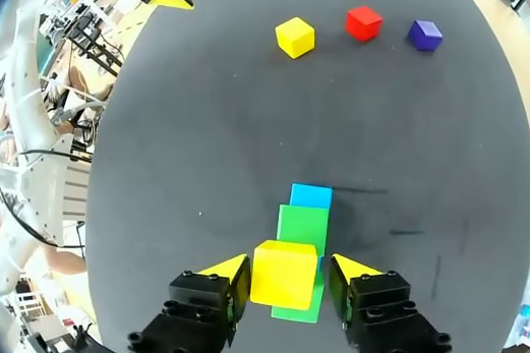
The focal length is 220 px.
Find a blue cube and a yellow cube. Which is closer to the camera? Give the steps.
Blue cube: pixel (307, 196), depth ≈ 15.9 cm
Yellow cube: pixel (296, 37), depth ≈ 18.1 cm
Comparison: 15.9 < 18.1
Closer to the camera: blue cube
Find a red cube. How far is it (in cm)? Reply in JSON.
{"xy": [364, 21], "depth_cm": 18.1}
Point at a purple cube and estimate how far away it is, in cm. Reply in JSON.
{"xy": [425, 35], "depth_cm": 17.6}
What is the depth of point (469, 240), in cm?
16.9
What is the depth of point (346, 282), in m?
0.084
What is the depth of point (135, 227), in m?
0.195
